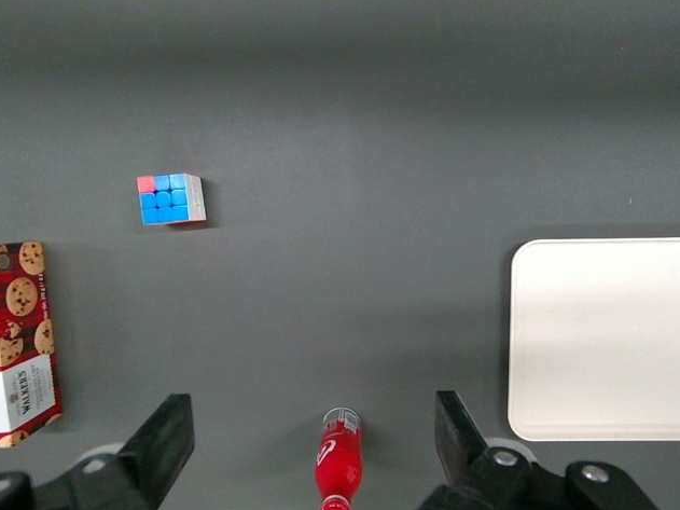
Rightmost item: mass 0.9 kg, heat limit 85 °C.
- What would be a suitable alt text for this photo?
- A robot gripper above a grey surface with a puzzle cube, a cookie box, a red bottle-shaped item and a pale tray.
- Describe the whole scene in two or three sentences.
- A plain grey surface holds a puzzle cube with a mostly blue face, a red bottle-shaped object, a pale rectangular tray and a box printed with cookies. The cookie box is cut off at the left edge and the tray at the right. Two dark gripper fingers reach in from the bottom of the picture.
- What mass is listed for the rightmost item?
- 0.9 kg
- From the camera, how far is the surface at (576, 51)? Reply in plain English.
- The camera is 20.1 inches from the surface at (576, 51).
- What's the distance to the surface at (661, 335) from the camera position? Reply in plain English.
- Estimated at 20.9 inches.
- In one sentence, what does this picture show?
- It shows a few separate items, including a colourful cube, a cookie package, a red bottle-shaped object and a light tray, lying on a grey surface in front of a black gripper.
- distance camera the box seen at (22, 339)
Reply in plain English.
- The box seen at (22, 339) sits about 19.6 inches away.
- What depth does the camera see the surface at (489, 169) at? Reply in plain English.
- 20.6 inches from the camera.
